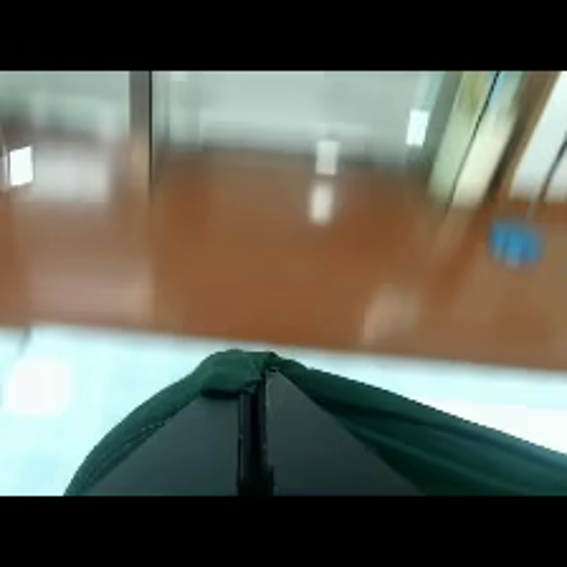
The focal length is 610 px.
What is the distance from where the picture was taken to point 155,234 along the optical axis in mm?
1105

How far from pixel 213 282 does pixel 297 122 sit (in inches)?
17.36

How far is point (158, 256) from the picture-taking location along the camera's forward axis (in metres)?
1.058

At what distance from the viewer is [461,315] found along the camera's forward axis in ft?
3.329

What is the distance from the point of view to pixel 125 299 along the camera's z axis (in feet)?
3.191

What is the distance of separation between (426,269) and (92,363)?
60.0 centimetres

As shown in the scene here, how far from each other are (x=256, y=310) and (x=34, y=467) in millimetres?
407

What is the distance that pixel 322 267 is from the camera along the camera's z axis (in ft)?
3.534

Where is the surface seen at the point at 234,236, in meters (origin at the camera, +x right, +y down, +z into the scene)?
(-0.056, -0.104, 1.120)

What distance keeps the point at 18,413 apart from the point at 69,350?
12.3 centimetres

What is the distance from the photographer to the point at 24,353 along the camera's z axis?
0.869 meters

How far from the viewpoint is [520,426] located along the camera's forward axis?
0.866 metres

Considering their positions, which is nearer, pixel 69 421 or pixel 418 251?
pixel 69 421

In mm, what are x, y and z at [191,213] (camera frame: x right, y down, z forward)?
(-139, -152, 1159)

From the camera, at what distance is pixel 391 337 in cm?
96.3

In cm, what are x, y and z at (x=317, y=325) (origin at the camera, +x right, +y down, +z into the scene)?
(8.5, 5.1, 97.0)

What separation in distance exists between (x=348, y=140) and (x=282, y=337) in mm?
548

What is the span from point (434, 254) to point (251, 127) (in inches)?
18.15

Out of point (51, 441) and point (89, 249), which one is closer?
point (51, 441)

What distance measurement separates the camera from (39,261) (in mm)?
1015

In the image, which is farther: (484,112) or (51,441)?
(484,112)
